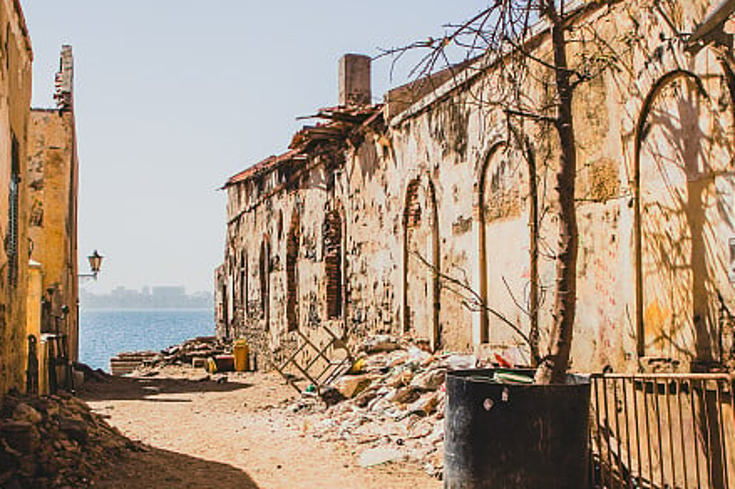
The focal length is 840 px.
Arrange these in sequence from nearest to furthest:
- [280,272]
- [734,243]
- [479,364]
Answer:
[734,243]
[479,364]
[280,272]

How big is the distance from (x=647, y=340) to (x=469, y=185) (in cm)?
386

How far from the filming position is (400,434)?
8607mm

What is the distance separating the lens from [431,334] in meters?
11.2

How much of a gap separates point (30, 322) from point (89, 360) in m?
47.7

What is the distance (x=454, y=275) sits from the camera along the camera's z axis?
1055 centimetres

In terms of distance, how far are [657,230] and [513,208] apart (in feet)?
8.70

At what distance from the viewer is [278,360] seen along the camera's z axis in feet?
63.3

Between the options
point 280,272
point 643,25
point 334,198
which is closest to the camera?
point 643,25

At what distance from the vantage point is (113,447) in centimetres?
811

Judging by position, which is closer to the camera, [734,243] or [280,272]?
[734,243]

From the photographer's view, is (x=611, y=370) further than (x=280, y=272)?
No

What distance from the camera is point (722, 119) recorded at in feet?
19.0

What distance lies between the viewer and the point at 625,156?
695 cm

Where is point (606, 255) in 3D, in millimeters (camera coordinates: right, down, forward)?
(2031, 95, 7219)

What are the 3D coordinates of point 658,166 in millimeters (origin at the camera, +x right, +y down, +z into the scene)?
(2234, -596, 6552)

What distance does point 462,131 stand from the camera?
10.4m

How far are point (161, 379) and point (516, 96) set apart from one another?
44.2 feet

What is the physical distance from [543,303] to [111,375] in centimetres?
1440

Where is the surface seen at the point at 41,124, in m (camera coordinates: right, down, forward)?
(-7.34, -2.69, 18.45)

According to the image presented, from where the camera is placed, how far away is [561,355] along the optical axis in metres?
6.22

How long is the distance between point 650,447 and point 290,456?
3.91 meters

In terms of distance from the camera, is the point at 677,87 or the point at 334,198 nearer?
the point at 677,87
